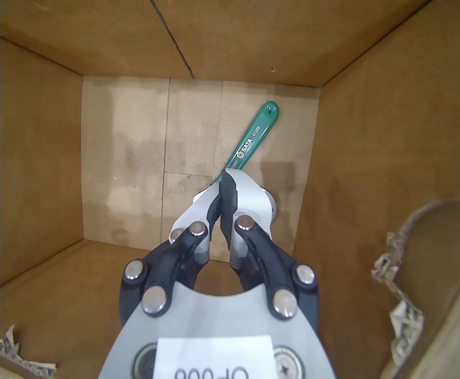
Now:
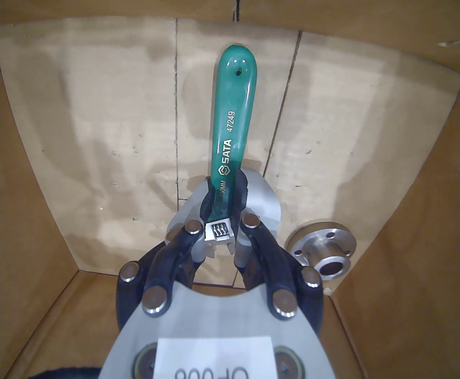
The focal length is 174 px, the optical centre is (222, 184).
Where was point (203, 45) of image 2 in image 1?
[180, 88]
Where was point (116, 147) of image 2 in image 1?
[133, 137]
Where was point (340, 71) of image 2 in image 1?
[245, 96]
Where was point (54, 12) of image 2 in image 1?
[116, 72]
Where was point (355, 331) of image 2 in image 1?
hidden
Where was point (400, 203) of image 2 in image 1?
[307, 171]
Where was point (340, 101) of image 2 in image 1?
[248, 110]
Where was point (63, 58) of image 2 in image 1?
[116, 92]
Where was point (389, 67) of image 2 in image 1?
[270, 92]
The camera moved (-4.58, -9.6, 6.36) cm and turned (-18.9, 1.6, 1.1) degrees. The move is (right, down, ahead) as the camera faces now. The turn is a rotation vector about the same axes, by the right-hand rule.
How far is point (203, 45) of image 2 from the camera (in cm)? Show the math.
In image 1: (180, 88)
Lens distortion: too large to triangulate
Estimated depth ≈ 8.6 cm
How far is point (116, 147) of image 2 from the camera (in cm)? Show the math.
In image 1: (133, 137)
Lens distortion: small
Corrected for the turn = (133, 137) rotated by (18.9, -1.6, -1.1) degrees = (110, 67)
Shift in y = 67 - 147 = -80 px
Pixels from centre = 67 - 184 = -117 px
Depth = (focal length × move down - pixels from centre × move ahead) / shift = (174 × (-9.6) - (-117) × 6.36) / (-80) = (-1670.4 - (-744.12)) / (-80) = -926.28 / (-80) = 11.6 cm
